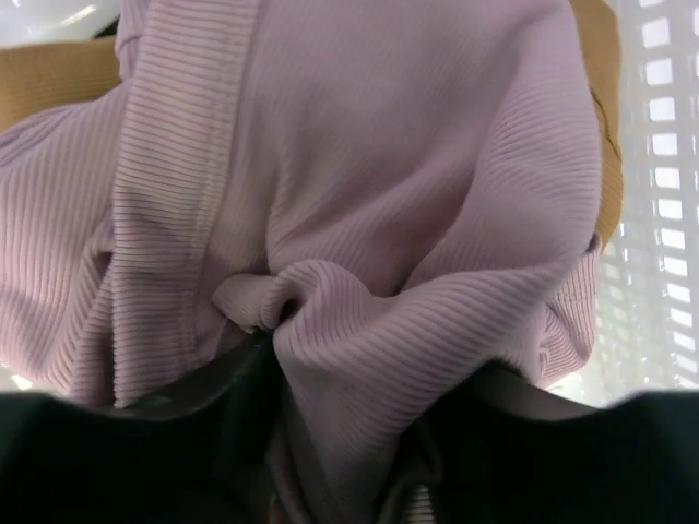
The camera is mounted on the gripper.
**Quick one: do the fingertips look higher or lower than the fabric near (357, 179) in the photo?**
lower

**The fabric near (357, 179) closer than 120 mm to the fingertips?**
yep

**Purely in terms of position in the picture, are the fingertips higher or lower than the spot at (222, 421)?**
higher

